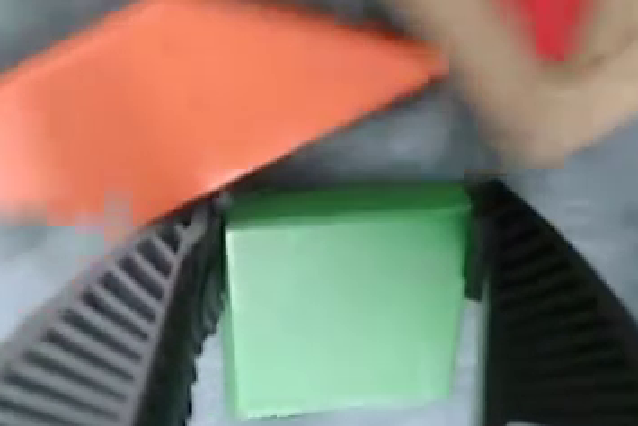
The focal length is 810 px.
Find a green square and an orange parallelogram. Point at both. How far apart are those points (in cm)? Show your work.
Green square: pixel (345, 301), depth ≈ 11.8 cm
Orange parallelogram: pixel (153, 103), depth ≈ 10.3 cm
Offset in the image plane ≈ 3.8 cm
Depth offset = 11.8 − 10.3 = 1.5 cm
Straight-line distance = √(offset in the image plane² + depth offset²) = √(3.8² + 1.5²) = 4.1 cm
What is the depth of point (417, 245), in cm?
11.5
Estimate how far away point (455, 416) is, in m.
0.142
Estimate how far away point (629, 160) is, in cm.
12.0
